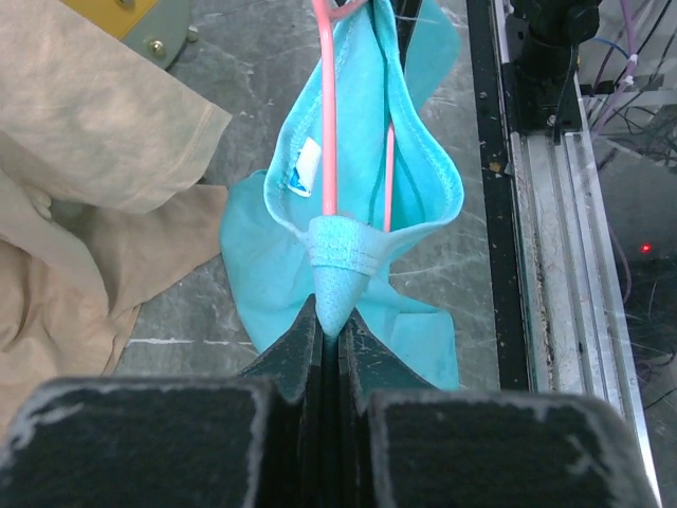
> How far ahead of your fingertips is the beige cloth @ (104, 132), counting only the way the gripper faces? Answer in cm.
15.6 cm
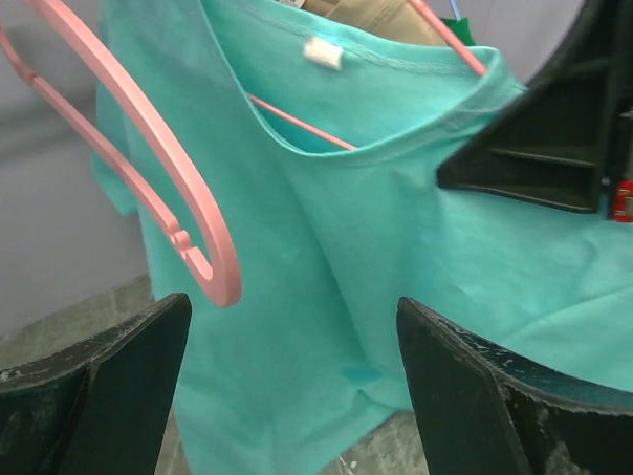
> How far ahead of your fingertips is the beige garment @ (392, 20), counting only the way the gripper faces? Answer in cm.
22.3 cm
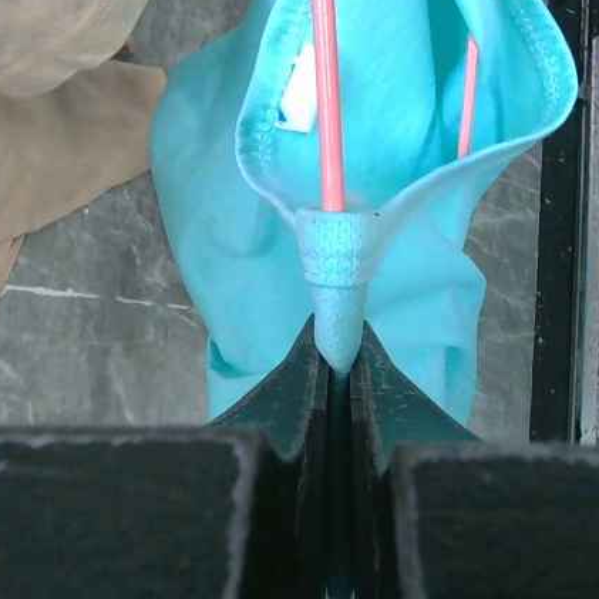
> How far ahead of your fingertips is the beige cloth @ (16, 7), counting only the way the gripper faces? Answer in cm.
15.9 cm
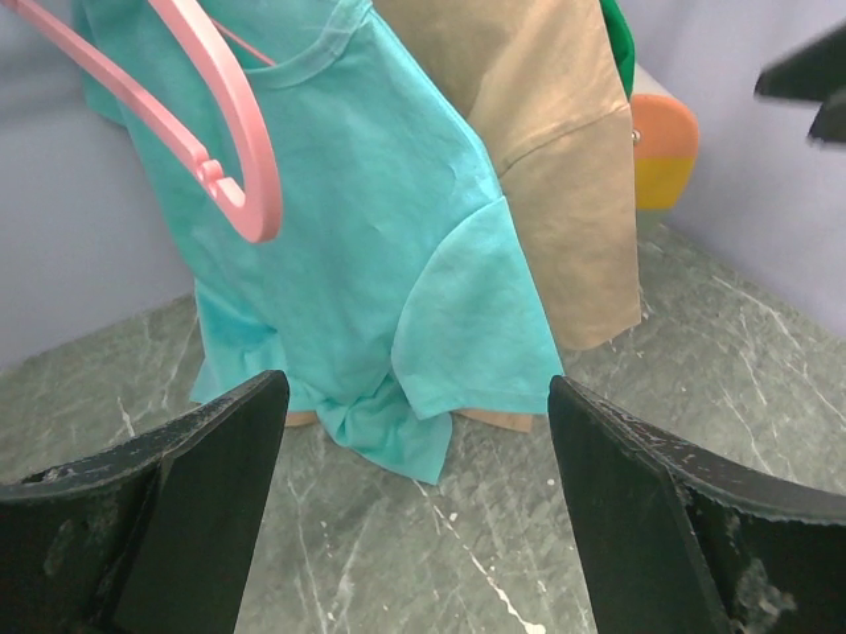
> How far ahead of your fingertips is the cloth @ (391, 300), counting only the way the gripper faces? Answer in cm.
17.8 cm
